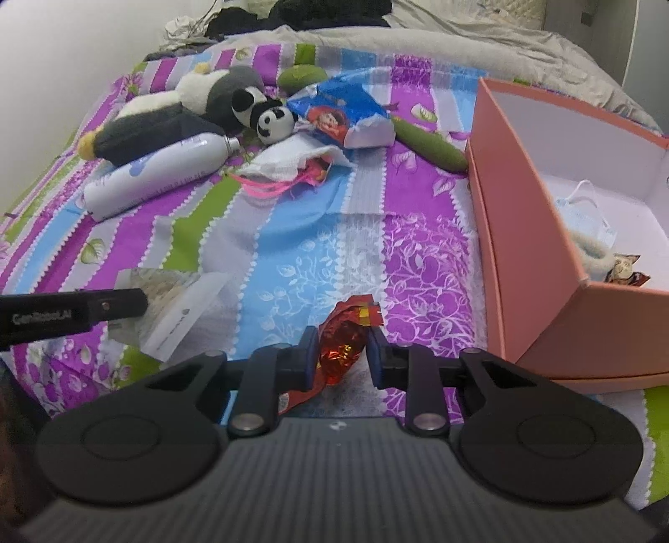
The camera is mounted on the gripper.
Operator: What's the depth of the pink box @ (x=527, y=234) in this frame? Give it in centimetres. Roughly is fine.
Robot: About 16 cm
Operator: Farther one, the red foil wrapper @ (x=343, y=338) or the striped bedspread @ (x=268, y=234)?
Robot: The striped bedspread
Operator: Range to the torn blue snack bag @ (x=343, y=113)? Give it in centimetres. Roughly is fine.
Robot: About 37 cm
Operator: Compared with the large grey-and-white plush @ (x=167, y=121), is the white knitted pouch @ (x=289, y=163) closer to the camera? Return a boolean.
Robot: True
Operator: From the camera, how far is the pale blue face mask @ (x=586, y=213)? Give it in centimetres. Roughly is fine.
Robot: About 30 cm
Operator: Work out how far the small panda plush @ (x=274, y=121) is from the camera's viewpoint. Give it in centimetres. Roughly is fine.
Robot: About 38 cm
